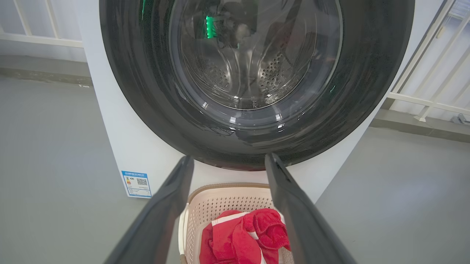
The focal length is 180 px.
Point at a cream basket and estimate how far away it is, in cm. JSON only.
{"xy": [224, 201], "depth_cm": 47.1}
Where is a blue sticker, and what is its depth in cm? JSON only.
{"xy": [136, 183], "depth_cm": 46.5}
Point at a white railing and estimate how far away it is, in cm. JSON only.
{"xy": [425, 103], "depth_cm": 108.1}
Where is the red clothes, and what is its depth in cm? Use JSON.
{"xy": [246, 238], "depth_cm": 33.9}
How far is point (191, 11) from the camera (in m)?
0.276
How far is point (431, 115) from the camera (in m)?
1.109
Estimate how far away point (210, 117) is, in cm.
36.2
